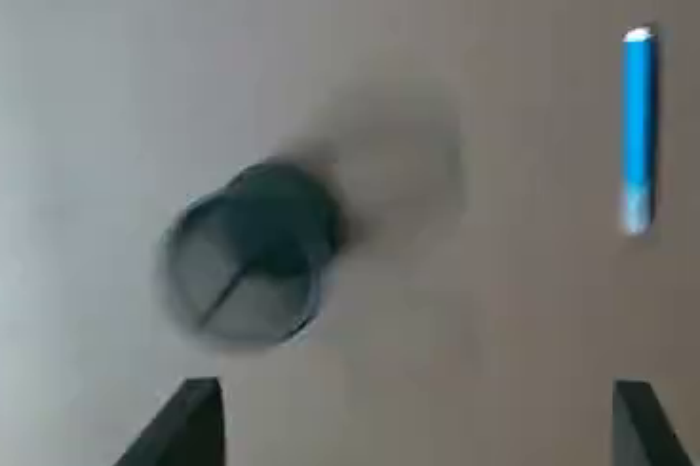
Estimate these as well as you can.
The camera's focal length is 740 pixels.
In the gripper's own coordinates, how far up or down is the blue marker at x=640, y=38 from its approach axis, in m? up: 0.080 m
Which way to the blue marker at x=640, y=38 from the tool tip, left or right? right
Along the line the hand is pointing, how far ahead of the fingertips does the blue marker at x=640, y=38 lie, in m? 0.348 m
